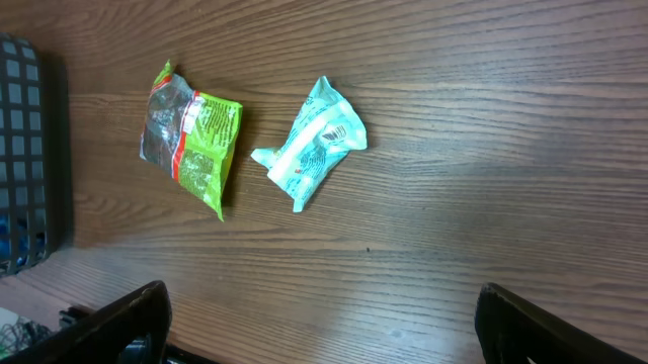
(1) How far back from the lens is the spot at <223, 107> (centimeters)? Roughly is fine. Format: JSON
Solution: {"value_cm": 37}
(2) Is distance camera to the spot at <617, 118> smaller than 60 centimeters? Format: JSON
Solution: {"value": true}
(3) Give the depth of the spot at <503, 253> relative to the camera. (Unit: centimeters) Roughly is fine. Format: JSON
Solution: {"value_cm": 30}
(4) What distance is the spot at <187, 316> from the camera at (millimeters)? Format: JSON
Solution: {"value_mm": 464}
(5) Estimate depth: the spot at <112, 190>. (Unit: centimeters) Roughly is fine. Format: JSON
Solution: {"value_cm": 51}
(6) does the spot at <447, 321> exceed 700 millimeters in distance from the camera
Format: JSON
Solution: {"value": false}
